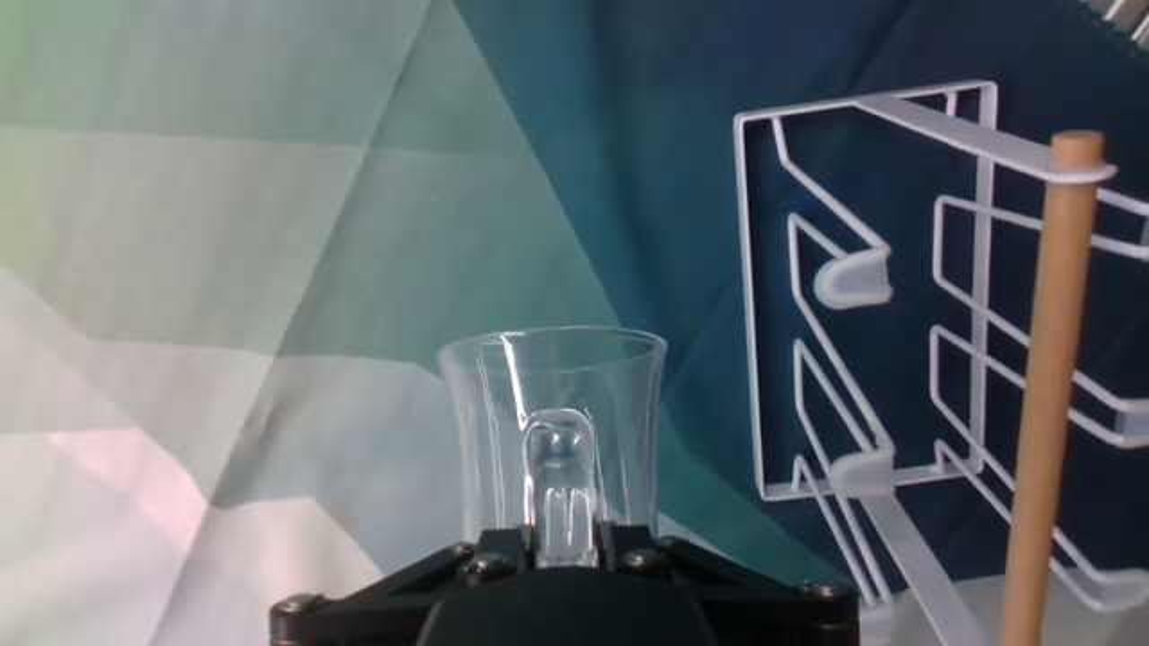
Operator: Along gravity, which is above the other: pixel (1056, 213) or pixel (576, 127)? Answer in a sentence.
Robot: The one that's higher is pixel (1056, 213).
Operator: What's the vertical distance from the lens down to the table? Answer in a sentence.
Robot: The lens's height over the table is 42.0 cm.
